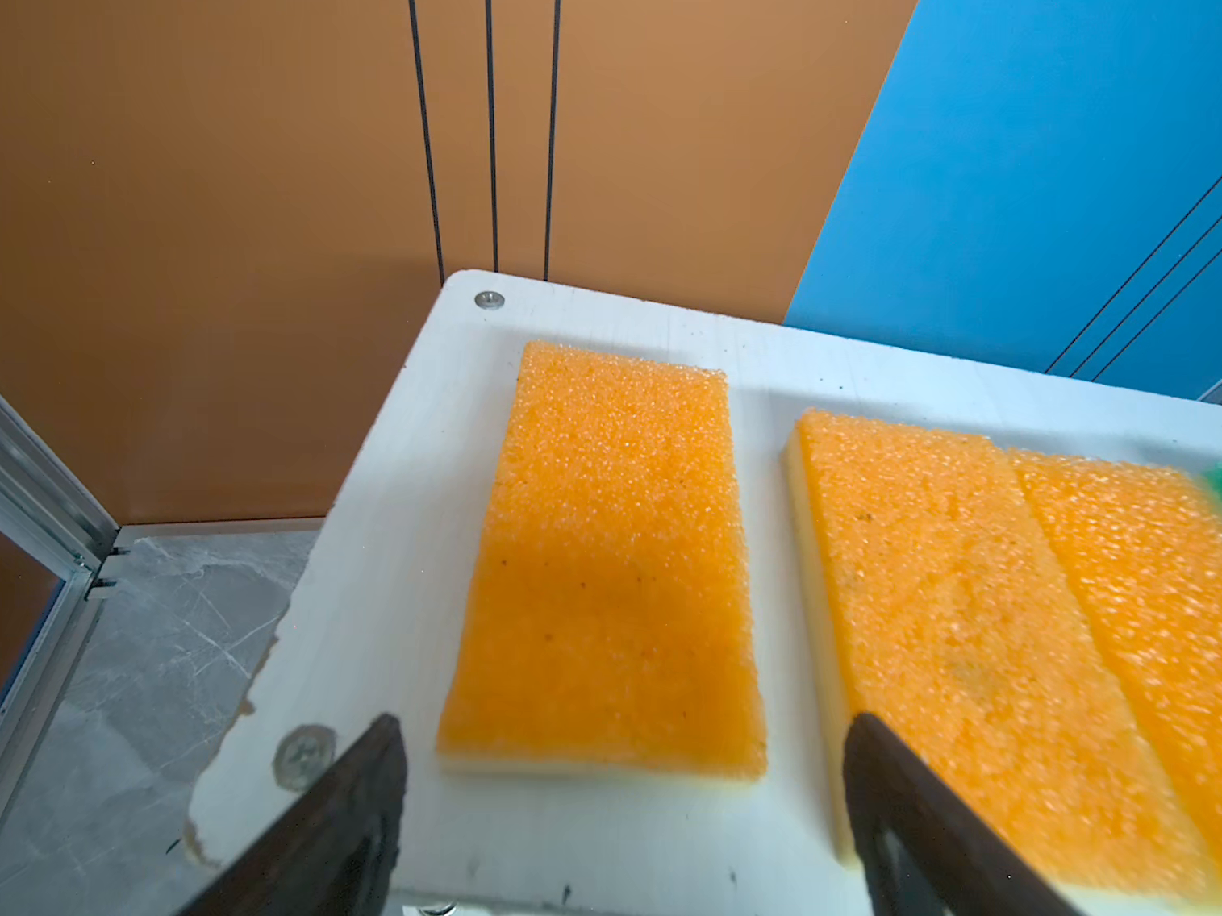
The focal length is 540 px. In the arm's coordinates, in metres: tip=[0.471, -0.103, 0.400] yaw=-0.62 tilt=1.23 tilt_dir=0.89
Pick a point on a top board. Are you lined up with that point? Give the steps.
Top board: at (633, 851)
Spot straight below the gripper: (605, 785)
Offset right in the image ≈ 0.008 m
Offset up in the image ≈ -0.009 m
Image right, in the arm's axes = (cos(yaw), sin(yaw)) = (cos(-0.62), sin(-0.62)) = (0.814, -0.581)
Image up, in the arm's axes = (-sin(yaw), cos(yaw)) = (0.581, 0.814)
Move = offset right × image right + offset up × image up = 0.008 × (0.814, -0.581) + (-0.009) × (0.581, 0.814) = (0.001, -0.012) m
Goal = tip + move = (0.471, -0.103) + (0.001, -0.012) = (0.472, -0.115) m
Distance to move = √(0.001² + (-0.012)²) = 0.012 m
Lined up (within 0.02 m)? 0.012 < 0.02, so yes
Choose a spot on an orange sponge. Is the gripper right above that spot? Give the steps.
Orange sponge: at (1187, 616)
Spot straight below the gripper: (605, 785)
Offset right in the image ≈ 0.160 m
Offset up in the image ≈ 0.039 m
Image right, in the arm's axes = (cos(yaw), sin(yaw)) = (cos(-0.62), sin(-0.62)) = (0.814, -0.581)
Image up, in the arm's axes = (-sin(yaw), cos(yaw)) = (0.581, 0.814)
Move = offset right × image right + offset up × image up = 0.160 × (0.814, -0.581) + 0.039 × (0.581, 0.814) = (0.153, -0.061) m
Goal = tip + move = (0.471, -0.103) + (0.153, -0.061) = (0.624, -0.164) m
Distance to move = √(0.153² + (-0.061)²) = 0.165 m
Lined up (within 0.02 m)? 0.165 ≥ 0.02, so no
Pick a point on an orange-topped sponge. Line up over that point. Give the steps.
Orange-topped sponge: at (606, 653)
Spot straight below the gripper: (605, 785)
Offset right in the image ≈ -0.001 m
Offset up in the image ≈ 0.022 m
Image right, in the arm's axes = (cos(yaw), sin(yaw)) = (cos(-0.62), sin(-0.62)) = (0.814, -0.581)
Image up, in the arm's axes = (-sin(yaw), cos(yaw)) = (0.581, 0.814)
Move = offset right × image right + offset up × image up = -0.001 × (0.814, -0.581) + 0.022 × (0.581, 0.814) = (0.012, 0.018) m
Goal = tip + move = (0.471, -0.103) + (0.012, 0.018) = (0.483, -0.085) m
Distance to move = √(0.012² + 0.018²) = 0.022 m
Lined up before the move (within 0.02 m)? 0.022 ≥ 0.02, so no
